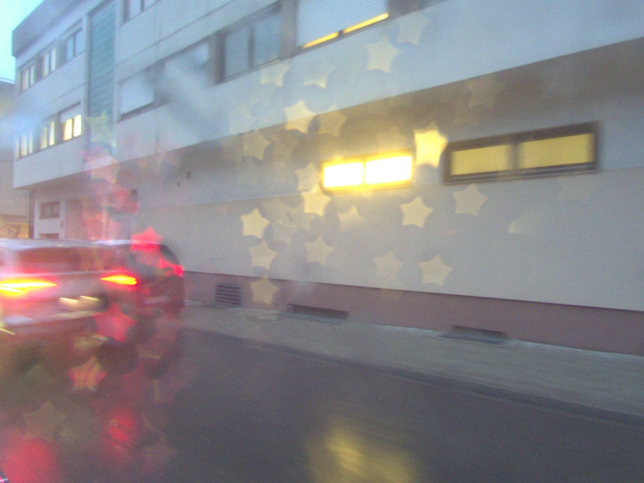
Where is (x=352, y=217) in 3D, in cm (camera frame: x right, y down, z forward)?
(59, -46, 822)

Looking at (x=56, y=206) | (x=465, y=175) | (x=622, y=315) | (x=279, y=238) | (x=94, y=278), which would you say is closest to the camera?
(x=94, y=278)

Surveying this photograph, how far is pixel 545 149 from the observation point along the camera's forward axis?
6.40 meters

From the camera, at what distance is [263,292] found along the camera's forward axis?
964 centimetres

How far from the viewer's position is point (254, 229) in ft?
32.3

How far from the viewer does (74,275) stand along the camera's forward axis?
434cm

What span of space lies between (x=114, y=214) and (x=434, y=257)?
38.6ft

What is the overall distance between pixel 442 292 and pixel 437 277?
0.26 m

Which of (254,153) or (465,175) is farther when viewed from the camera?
(254,153)

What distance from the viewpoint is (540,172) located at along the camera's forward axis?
6.37m

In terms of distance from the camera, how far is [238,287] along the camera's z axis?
10.1m

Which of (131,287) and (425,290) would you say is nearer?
(131,287)

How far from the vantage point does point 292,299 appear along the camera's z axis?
360 inches

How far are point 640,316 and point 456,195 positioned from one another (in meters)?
2.89

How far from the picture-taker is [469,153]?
7.45 m

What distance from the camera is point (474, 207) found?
689 centimetres

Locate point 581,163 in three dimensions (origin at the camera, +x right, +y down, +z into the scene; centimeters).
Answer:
(366, -107, 610)

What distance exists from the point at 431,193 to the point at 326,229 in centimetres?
231

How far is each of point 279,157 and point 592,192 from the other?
600 cm

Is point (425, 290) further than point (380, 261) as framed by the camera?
No

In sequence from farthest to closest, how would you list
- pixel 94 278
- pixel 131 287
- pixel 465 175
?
pixel 465 175
pixel 131 287
pixel 94 278

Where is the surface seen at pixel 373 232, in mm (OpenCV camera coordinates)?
(974, -173, 7935)

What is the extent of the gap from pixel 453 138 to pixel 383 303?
3.08m
